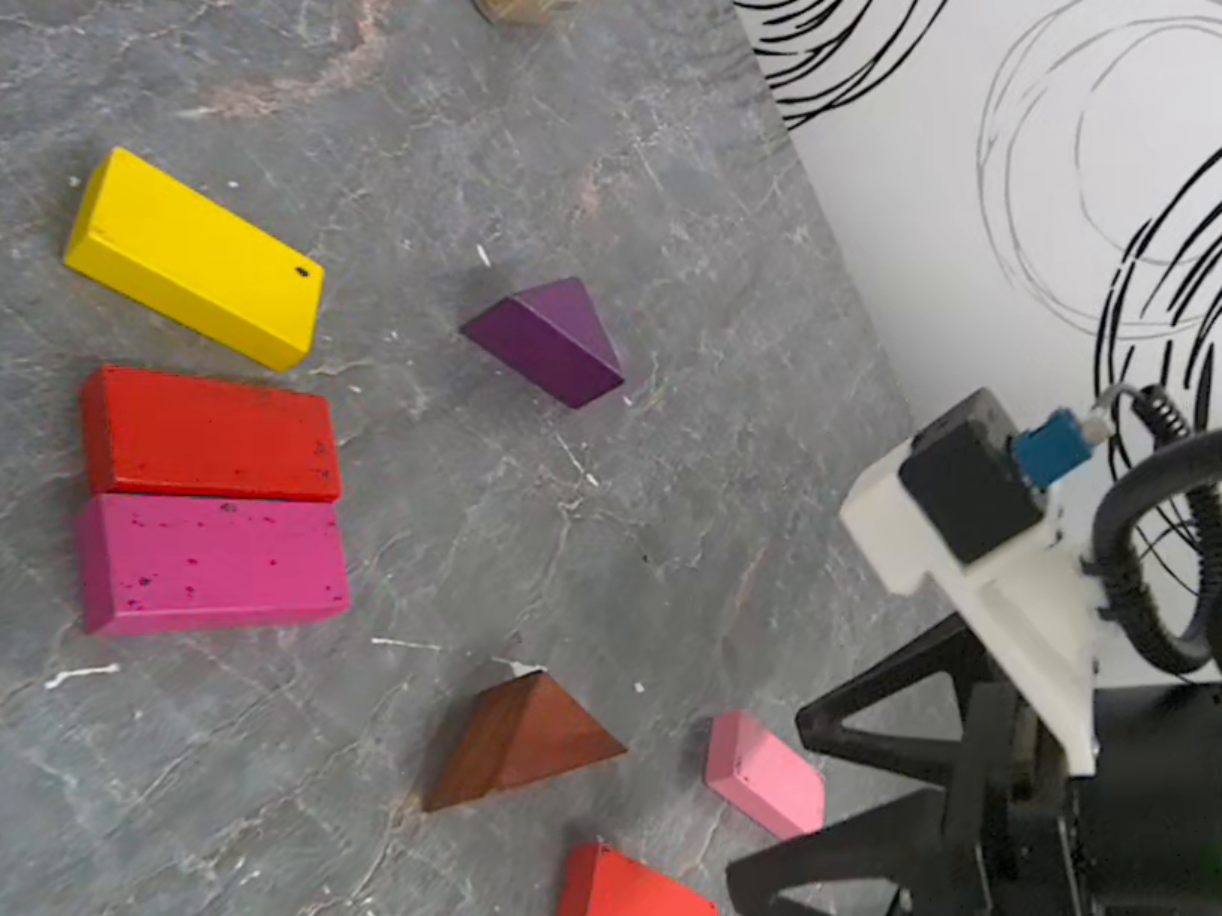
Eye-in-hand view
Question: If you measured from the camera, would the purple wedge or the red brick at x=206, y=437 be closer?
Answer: The red brick

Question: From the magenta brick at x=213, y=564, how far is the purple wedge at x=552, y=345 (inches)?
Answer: Around 5.9 inches

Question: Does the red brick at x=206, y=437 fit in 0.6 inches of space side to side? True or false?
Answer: False

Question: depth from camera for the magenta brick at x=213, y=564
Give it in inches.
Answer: Around 9.7 inches

